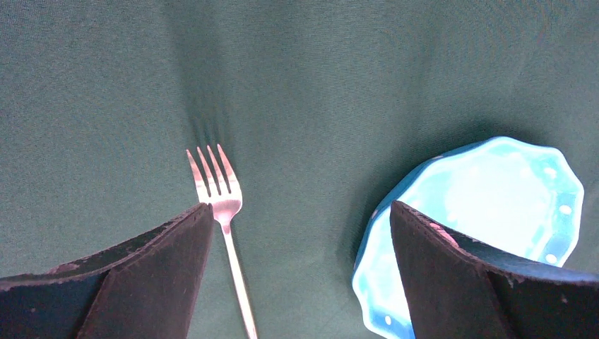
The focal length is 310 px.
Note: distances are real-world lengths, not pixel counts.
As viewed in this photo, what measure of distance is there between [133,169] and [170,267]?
10.3 centimetres

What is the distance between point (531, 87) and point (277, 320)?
0.859ft

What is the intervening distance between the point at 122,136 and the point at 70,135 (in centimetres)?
2.6

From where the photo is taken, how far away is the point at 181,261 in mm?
110

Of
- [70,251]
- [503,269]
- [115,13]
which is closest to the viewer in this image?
[503,269]

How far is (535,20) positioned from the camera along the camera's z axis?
0.642ft

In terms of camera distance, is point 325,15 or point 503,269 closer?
point 503,269

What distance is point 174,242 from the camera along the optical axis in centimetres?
10.4

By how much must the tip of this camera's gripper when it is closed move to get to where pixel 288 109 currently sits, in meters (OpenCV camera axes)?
(-0.008, -0.056, 0.037)

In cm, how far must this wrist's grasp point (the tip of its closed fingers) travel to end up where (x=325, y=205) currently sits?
7.1

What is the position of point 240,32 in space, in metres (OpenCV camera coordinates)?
(-0.035, -0.074, 0.164)

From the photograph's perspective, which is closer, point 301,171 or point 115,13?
point 115,13

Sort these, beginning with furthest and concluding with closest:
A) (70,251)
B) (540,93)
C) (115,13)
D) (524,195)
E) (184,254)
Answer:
(524,195) > (540,93) > (70,251) > (115,13) > (184,254)

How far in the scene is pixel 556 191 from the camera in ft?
0.791

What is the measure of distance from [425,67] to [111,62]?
0.595 feet

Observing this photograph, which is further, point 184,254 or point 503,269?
point 184,254

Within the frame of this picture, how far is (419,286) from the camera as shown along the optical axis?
111mm

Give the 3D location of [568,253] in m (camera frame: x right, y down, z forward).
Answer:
(0.228, 0.072, 0.260)

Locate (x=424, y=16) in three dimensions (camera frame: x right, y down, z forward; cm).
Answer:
(7.1, -9.2, 18.1)

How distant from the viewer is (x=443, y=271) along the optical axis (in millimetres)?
92

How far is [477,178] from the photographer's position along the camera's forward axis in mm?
227

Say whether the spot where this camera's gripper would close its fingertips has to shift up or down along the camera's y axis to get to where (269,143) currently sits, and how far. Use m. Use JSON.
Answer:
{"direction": "up", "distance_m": 0.035}

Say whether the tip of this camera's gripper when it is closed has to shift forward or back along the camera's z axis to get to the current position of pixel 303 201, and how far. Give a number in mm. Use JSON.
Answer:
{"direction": "forward", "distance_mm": 64}

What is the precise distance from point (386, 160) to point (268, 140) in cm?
8.5

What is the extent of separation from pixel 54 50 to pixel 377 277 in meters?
0.251

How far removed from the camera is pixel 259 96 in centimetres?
18.0

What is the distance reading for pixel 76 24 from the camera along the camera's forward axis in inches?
5.87
